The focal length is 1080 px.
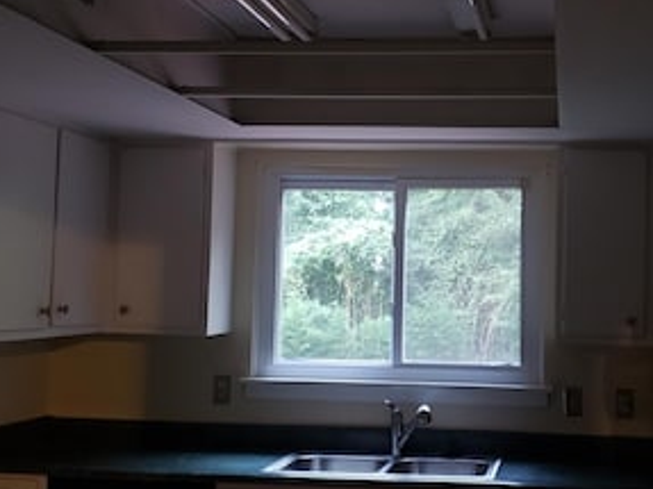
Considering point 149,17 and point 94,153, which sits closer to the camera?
point 149,17

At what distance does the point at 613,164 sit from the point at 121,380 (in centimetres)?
212

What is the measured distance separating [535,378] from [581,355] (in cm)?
20

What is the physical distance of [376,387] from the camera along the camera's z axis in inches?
165

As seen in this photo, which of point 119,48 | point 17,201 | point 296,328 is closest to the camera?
point 119,48

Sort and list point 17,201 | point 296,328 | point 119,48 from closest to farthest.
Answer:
point 119,48, point 17,201, point 296,328

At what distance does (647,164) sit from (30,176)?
2119mm

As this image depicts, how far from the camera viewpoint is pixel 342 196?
438 cm

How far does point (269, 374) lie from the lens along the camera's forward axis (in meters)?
4.35

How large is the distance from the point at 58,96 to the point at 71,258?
2.81 ft

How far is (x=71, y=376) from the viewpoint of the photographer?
449 centimetres

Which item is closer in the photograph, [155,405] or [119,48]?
[119,48]

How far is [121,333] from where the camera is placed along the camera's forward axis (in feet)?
13.8

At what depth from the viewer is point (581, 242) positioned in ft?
12.4

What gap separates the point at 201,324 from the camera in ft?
13.4

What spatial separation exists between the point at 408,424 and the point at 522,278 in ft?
2.33

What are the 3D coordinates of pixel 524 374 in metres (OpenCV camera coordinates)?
(0.76, 0.50, 4.13)

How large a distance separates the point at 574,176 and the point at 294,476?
1426 millimetres

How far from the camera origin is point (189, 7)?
3046 mm

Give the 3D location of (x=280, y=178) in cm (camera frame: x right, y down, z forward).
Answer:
(-18, -27, 439)

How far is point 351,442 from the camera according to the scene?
13.7ft

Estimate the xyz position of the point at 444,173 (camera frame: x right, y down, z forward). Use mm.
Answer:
(469, -279, 4240)

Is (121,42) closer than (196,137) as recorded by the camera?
Yes
